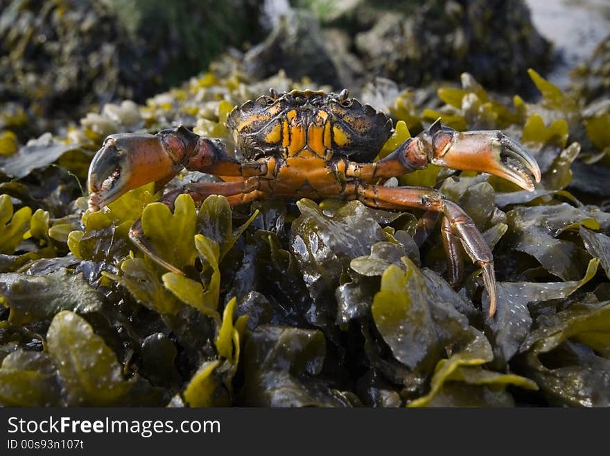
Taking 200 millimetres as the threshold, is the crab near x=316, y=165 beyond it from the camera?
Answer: Yes
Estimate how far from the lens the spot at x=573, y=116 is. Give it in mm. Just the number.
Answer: 358
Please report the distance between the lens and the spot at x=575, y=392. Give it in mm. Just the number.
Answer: 213
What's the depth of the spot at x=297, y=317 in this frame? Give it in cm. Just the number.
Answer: 23.7
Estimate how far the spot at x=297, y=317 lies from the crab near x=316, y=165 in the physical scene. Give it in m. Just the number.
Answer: 0.060
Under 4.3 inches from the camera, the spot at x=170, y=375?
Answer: No
